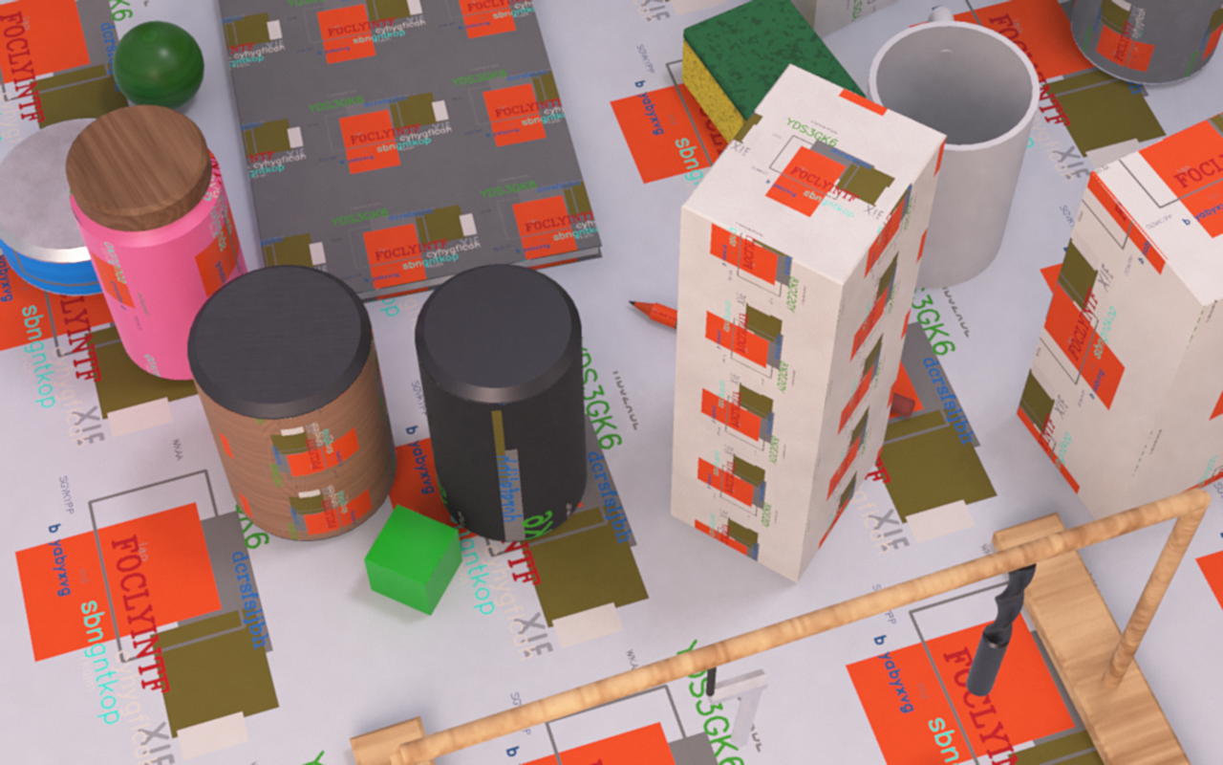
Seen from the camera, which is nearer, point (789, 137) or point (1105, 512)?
point (789, 137)

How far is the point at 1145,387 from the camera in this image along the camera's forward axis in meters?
0.79

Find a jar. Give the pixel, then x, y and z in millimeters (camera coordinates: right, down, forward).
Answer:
[153, 228], at (-188, -63, 828)

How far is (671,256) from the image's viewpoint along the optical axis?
96.0 centimetres

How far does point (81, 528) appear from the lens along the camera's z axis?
88.4cm

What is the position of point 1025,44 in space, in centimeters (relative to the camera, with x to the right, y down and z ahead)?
(21.2, -17.3, 103.0)

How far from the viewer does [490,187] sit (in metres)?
0.97

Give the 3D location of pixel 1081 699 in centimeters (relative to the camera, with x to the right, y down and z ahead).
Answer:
(19.2, 13.0, 82.5)

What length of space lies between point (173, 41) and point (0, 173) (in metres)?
0.11

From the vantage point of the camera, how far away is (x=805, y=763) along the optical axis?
82.3cm

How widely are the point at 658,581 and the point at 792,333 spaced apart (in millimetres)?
186

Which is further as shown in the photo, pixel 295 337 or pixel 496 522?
pixel 496 522

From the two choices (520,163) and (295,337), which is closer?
(295,337)

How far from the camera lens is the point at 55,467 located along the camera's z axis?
0.90 meters

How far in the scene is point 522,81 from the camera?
1007 mm

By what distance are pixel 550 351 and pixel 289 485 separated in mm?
131

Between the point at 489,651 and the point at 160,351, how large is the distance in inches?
7.96

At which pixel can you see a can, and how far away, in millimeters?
(294,401), 788 millimeters

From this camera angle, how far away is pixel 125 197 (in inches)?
32.32
